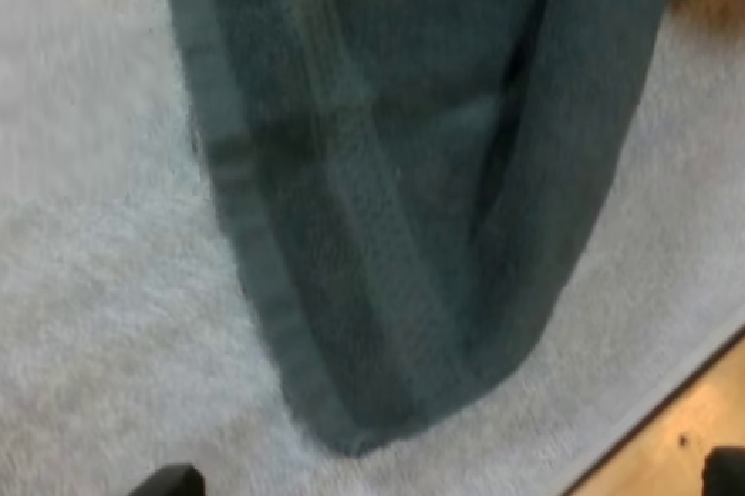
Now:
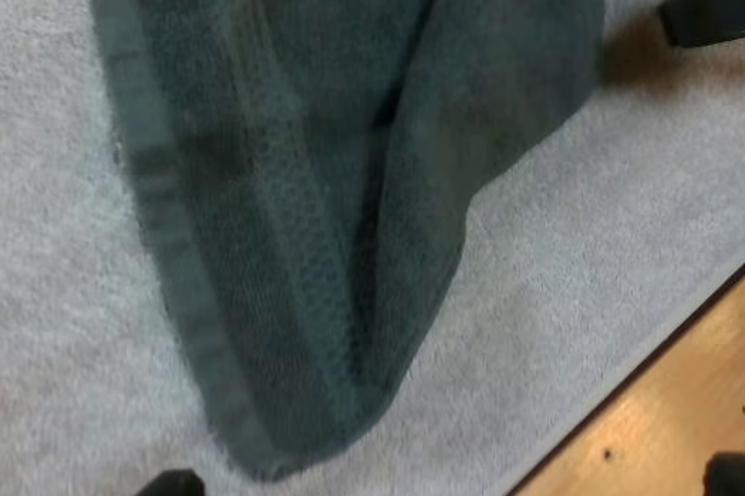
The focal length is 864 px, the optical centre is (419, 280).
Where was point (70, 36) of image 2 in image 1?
[150, 30]
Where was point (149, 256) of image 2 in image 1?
[226, 240]
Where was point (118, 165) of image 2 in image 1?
[196, 153]
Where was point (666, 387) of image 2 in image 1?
[744, 374]
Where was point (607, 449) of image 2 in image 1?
[683, 436]
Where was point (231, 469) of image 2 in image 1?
[305, 448]
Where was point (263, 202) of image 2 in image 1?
[335, 186]
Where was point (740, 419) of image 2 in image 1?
out of view
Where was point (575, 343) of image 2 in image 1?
[649, 328]
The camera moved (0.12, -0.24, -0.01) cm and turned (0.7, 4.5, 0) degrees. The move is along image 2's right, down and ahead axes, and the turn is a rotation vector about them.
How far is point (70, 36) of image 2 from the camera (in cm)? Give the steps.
Same point in image 1: (150, 30)
Lens distortion: small
Corrected for the turn = (150, 30) rotated by (-0.7, -4.5, 0) degrees = (75, 35)
Parallax in x = 75 − 70 = 5 px, too small to triangulate
Depth by eye ≈ 33.8 cm
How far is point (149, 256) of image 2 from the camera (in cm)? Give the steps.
Same point in image 1: (226, 240)
Lens distortion: small
Corrected for the turn = (226, 240) rotated by (-0.7, -4.5, 0) degrees = (153, 250)
Parallax in y = 250 − 256 = -6 px, too small to triangulate
Depth by eye ≈ 33.4 cm
